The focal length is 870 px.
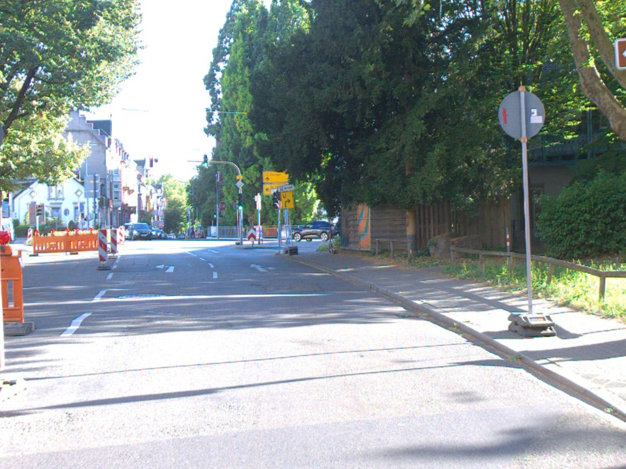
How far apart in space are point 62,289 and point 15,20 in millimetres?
13748

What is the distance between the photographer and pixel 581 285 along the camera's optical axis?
14.1 m

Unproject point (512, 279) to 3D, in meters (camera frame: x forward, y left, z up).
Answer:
(17.80, -4.05, -0.88)

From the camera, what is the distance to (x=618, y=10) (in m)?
27.6

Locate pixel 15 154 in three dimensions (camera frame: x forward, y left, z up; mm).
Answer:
(47835, 16268, 4162)

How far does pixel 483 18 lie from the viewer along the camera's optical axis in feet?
87.1

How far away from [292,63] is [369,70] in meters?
4.74

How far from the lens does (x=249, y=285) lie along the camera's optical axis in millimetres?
20346

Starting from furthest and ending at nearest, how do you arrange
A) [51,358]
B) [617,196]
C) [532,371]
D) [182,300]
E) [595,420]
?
[617,196]
[182,300]
[51,358]
[532,371]
[595,420]

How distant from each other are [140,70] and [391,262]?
80.8ft

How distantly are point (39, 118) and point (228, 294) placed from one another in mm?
32928

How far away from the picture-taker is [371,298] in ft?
54.4

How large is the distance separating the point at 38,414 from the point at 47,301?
10.6 meters

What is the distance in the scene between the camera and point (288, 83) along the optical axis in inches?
1276

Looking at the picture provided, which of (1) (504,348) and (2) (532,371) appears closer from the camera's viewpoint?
(2) (532,371)

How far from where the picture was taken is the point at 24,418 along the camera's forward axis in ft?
22.9

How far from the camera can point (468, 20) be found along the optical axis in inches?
1163

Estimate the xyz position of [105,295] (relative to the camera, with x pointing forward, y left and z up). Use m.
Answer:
(18.38, 4.33, -1.21)

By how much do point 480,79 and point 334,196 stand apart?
10581mm

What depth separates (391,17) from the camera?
26963 mm

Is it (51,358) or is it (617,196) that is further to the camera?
(617,196)

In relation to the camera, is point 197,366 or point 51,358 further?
point 51,358

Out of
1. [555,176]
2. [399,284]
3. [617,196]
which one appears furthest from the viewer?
[555,176]
